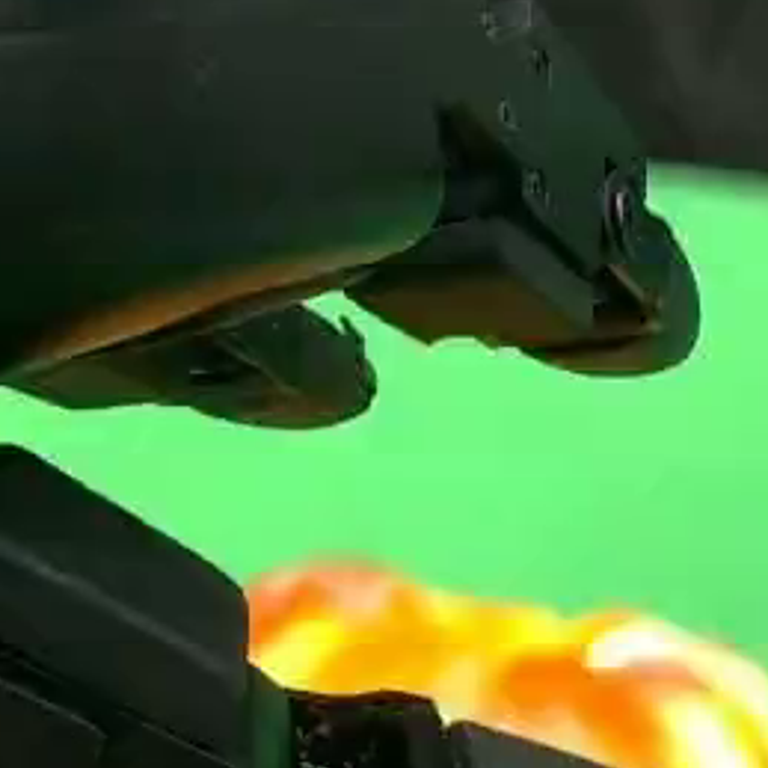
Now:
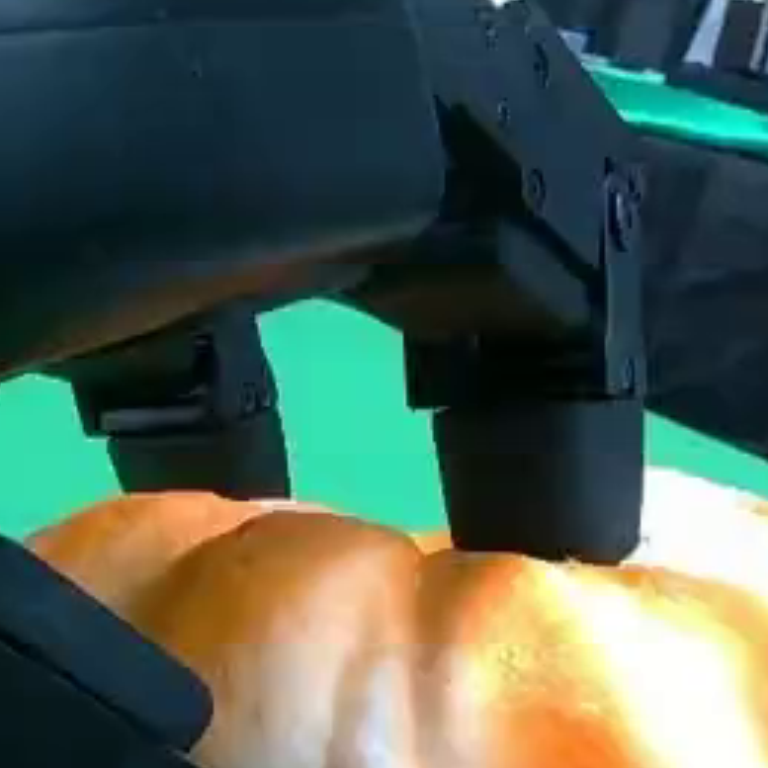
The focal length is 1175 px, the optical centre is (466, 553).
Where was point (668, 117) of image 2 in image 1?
out of view
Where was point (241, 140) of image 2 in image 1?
on the gripper
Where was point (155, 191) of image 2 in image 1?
on the gripper
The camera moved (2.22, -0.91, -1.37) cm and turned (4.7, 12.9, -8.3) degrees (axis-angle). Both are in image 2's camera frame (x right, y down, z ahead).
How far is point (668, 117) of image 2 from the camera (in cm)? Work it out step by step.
Same point in image 1: out of view, so can't triangulate
Depth by eye: about 92.9 cm
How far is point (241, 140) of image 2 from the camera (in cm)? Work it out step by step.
Same point in image 1: it moves with the camera, so can't triangulate
Depth by eye: about 7.3 cm
